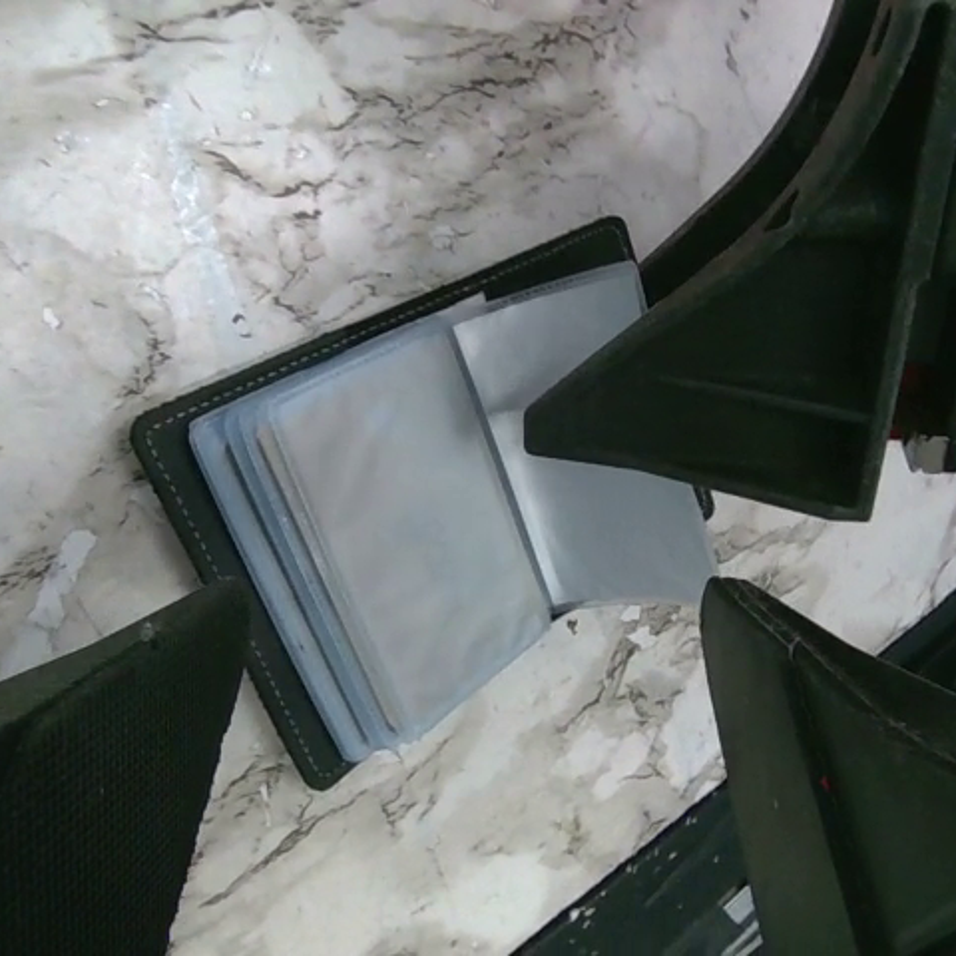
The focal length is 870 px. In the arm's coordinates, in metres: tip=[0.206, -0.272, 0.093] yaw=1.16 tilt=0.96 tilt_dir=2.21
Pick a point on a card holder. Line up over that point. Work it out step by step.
Card holder: at (200, 518)
Going straight down, the gripper lands at: (318, 548)
Gap right in the image ≈ -0.025 m
Gap up in the image ≈ 0.008 m
Image right, in the arm's axes = (cos(yaw), sin(yaw)) = (cos(1.16), sin(1.16)) = (0.399, 0.917)
Image up, in the arm's axes = (-sin(yaw), cos(yaw)) = (-0.917, 0.399)
Move = gap right × image right + gap up × image up = -0.025 × (0.399, 0.917) + 0.008 × (-0.917, 0.399) = (-0.017, -0.020) m
Goal = tip + move = (0.206, -0.272) + (-0.017, -0.020) = (0.189, -0.292) m
Length of the move = √((-0.017)² + (-0.020)²) = 0.026 m
Lined up before moving (within 0.02 m)? 0.026 ≥ 0.02, so no
